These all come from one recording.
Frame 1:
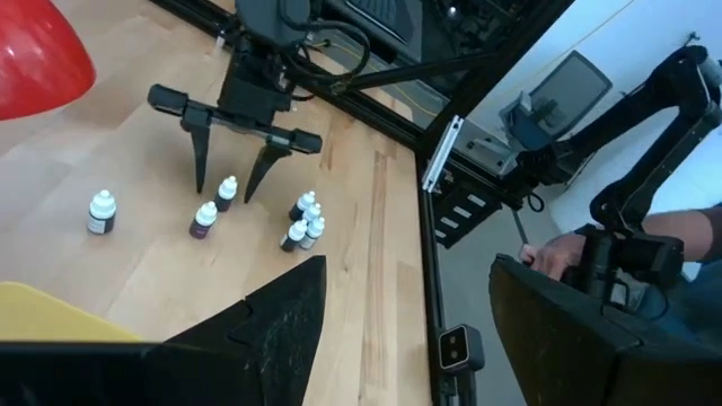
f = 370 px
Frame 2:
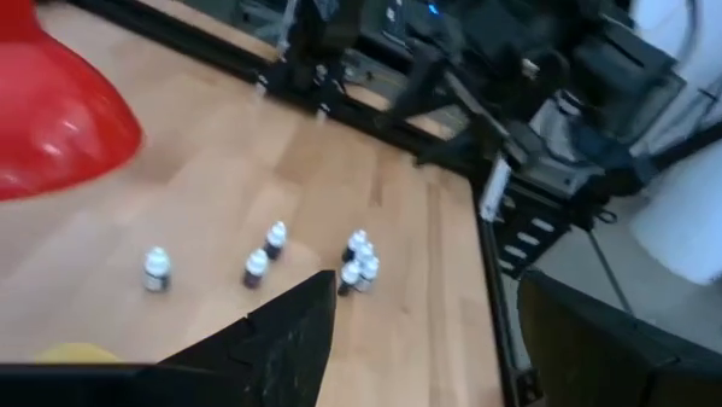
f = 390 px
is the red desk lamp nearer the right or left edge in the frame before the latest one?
Left.
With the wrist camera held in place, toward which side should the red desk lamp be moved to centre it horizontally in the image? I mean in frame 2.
Right.
